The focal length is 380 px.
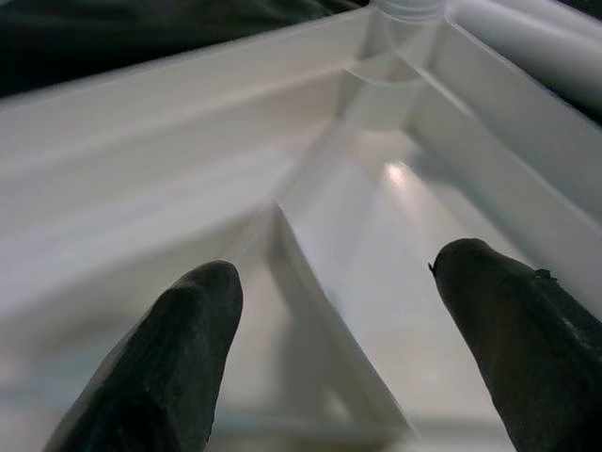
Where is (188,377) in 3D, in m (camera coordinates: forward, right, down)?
(0.065, -0.020, 0.026)

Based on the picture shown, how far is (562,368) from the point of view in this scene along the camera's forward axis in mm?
60

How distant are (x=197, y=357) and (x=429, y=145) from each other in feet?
0.630

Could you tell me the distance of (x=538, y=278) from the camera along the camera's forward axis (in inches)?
2.88

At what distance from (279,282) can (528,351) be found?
0.117 m

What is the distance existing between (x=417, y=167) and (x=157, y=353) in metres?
0.183

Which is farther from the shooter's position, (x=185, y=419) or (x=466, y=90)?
(x=466, y=90)

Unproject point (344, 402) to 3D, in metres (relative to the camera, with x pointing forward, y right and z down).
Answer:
(0.143, 0.015, 0.067)

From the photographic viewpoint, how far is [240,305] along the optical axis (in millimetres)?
101

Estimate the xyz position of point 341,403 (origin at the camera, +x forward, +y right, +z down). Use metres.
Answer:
(0.143, 0.014, 0.067)

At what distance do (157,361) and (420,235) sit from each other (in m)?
0.155

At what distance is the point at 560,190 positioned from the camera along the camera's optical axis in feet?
0.579

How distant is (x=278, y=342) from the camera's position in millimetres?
158

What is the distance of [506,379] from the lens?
0.074m

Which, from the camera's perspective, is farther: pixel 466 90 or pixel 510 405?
pixel 466 90

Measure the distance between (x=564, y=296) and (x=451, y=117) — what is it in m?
0.164

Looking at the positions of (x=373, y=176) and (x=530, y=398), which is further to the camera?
(x=373, y=176)

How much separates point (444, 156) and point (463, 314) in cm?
14.6

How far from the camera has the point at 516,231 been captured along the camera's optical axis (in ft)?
0.619

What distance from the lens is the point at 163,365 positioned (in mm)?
61

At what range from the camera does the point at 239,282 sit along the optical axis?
101 mm
